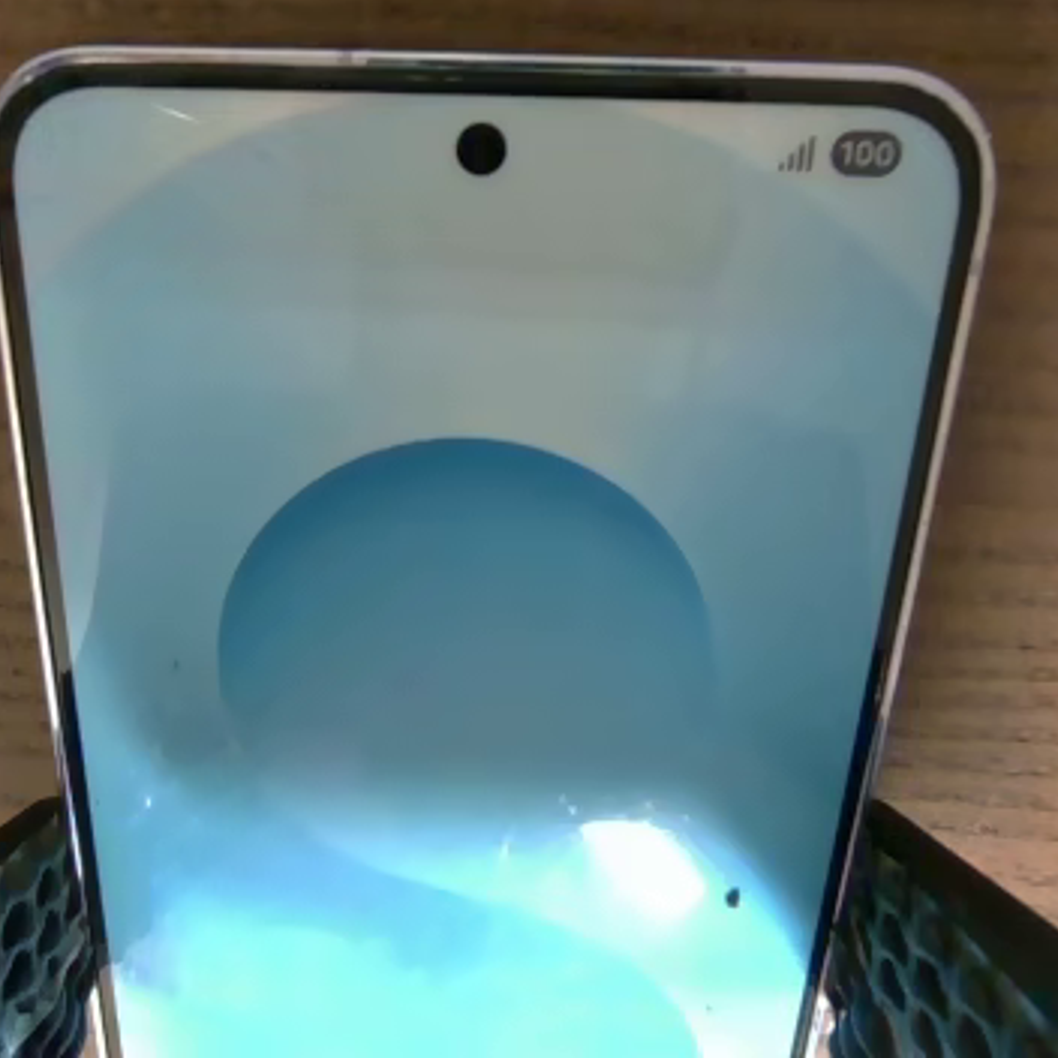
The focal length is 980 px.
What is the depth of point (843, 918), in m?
0.088
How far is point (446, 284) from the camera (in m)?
0.069
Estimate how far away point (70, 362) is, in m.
0.072
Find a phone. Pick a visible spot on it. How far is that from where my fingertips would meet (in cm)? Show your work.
Where the fingertips would meet: at (437, 864), depth ≈ 9.5 cm
Phone: at (482, 326), depth ≈ 7.0 cm
Forward = object depth - fingertip depth = 7.0 - 9.5 = -2.5 cm
Right of the fingertips ≈ 0.3 cm
Down from the fingertips ≈ -4.7 cm
Distance = √(forward² + right² + down²) = √((-2.5)² + 0.3² + (-4.7)²) = 5.3 cm
